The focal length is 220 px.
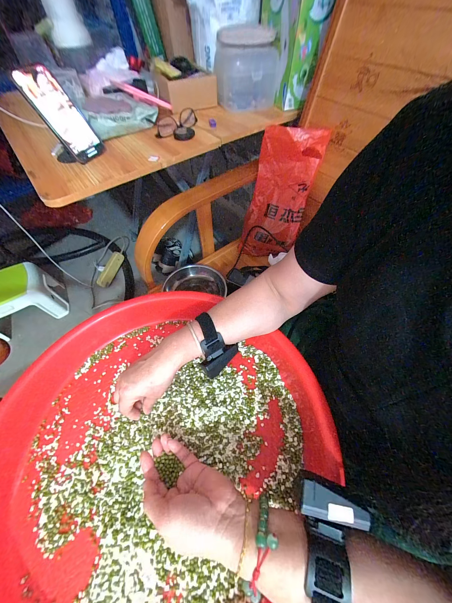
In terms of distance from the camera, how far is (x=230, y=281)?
65.6 centimetres

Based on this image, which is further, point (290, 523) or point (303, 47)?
point (303, 47)

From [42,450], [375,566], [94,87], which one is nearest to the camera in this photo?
[375,566]

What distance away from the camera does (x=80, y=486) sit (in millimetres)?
343

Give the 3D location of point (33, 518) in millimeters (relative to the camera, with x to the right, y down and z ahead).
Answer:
(-283, 318, 327)

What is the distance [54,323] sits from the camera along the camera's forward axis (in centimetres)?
102.2

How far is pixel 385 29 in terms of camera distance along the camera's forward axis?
1.414ft

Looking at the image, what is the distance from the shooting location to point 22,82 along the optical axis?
420 millimetres

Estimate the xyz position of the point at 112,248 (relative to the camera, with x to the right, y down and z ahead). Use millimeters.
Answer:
(-654, -304, 1281)

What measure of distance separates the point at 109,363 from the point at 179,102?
2.664 feet

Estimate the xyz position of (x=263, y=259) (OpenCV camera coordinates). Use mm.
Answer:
(126, -141, 752)

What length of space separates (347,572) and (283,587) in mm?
58

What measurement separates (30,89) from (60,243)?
1127 millimetres

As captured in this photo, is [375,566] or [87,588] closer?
[375,566]

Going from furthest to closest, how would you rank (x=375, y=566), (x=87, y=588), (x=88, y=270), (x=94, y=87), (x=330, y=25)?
(x=88, y=270), (x=94, y=87), (x=330, y=25), (x=87, y=588), (x=375, y=566)

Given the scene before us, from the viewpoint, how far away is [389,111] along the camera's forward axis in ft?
1.650

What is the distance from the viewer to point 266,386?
401 millimetres

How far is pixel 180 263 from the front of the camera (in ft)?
3.317

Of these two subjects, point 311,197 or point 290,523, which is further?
point 311,197

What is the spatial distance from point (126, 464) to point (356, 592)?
310 mm

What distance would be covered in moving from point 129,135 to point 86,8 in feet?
4.578

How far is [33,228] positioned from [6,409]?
1.266 meters

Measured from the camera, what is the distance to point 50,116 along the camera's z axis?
0.450m
